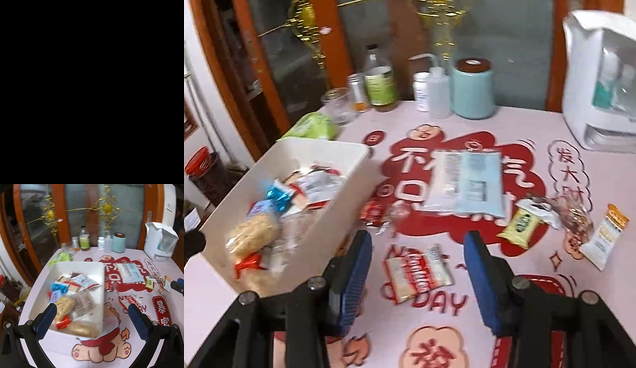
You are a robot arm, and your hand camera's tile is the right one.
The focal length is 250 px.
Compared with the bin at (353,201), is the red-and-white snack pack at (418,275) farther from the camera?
no
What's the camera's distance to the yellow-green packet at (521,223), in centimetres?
About 33.7 cm.
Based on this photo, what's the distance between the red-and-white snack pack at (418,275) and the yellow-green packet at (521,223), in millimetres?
About 171 mm.
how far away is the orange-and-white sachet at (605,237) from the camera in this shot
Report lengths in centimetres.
About 27.8 cm from the camera.
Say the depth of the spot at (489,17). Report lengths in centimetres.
Roughly 48.7 cm from the viewpoint.
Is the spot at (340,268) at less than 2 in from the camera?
no
